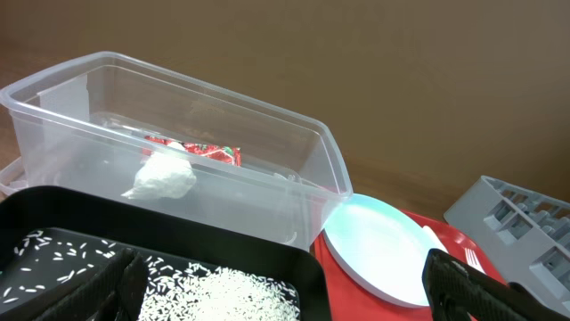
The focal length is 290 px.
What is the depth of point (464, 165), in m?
0.684
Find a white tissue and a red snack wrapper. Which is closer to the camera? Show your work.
White tissue: pixel (165, 178), depth ≈ 25.7 cm
Red snack wrapper: pixel (226, 154), depth ≈ 41.9 cm
Compare the depths: 25.7 < 41.9
Closer to the camera: white tissue
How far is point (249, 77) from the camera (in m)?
0.568
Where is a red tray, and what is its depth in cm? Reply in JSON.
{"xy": [354, 306], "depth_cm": 30.0}
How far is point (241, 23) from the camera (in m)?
0.519
